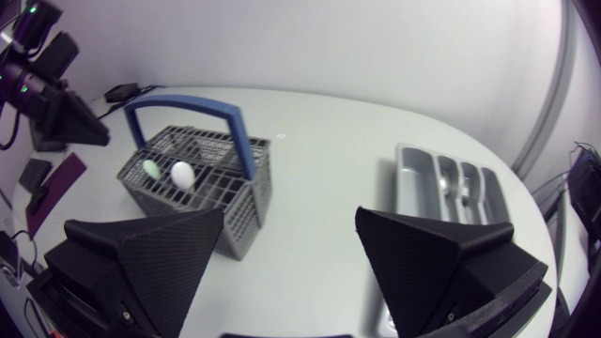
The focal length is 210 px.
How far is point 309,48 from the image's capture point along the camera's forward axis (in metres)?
0.620

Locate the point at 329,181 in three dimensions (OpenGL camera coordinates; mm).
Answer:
(72, -45, -407)

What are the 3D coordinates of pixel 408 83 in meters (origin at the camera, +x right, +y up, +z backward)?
(0.380, 0.246, -0.595)

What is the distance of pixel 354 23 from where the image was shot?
526 mm

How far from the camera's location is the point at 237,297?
0.797ft

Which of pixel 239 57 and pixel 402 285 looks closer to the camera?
pixel 402 285

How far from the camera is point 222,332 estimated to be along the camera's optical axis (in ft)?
0.654

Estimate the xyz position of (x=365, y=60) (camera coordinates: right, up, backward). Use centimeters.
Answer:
(23.2, 30.8, -59.5)

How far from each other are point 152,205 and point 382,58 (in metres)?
0.692

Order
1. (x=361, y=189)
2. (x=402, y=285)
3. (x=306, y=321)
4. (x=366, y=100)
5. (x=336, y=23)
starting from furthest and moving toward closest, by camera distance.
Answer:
1. (x=366, y=100)
2. (x=336, y=23)
3. (x=361, y=189)
4. (x=306, y=321)
5. (x=402, y=285)

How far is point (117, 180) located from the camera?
0.406m

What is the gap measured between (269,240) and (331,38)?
0.586 m

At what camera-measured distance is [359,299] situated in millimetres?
237

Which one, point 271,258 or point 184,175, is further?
point 271,258

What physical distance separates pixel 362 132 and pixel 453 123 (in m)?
0.427

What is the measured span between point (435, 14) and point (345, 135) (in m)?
0.481

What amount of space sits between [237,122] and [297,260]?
0.213 m

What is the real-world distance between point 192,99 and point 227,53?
0.602 m

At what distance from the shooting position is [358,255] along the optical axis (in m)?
0.289

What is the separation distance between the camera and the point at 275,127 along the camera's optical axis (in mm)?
556

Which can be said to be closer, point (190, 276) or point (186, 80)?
point (190, 276)

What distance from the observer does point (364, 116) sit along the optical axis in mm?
598

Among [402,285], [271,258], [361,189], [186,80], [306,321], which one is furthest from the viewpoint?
[186,80]
